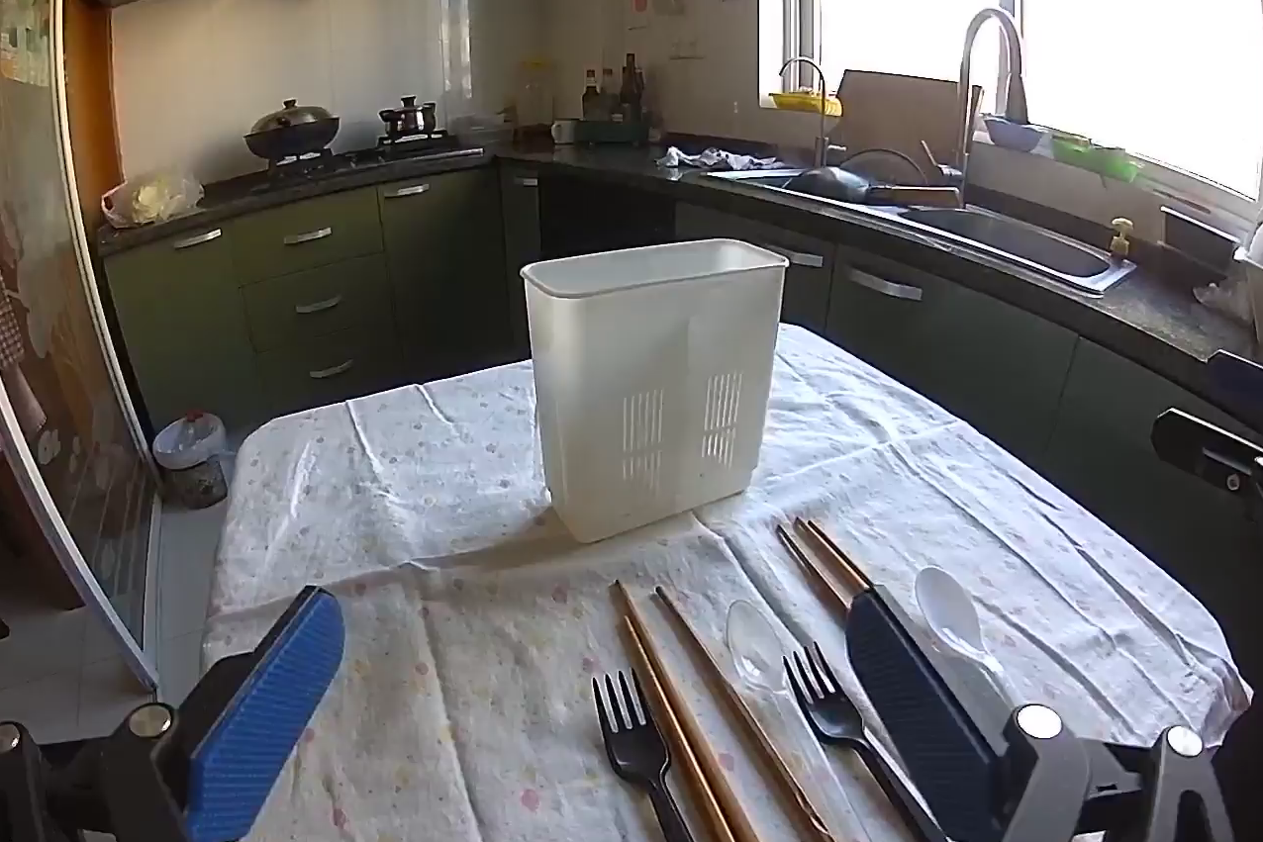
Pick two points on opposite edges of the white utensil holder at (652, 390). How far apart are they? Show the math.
Real span ~ 16.7 cm
Edges: (652, 245), (678, 512)
Span in the image = sqrt((678 - 652)**2 + (512 - 245)**2) = 268 px
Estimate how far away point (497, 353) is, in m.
2.185
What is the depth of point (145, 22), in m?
1.361
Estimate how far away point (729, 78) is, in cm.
161.2
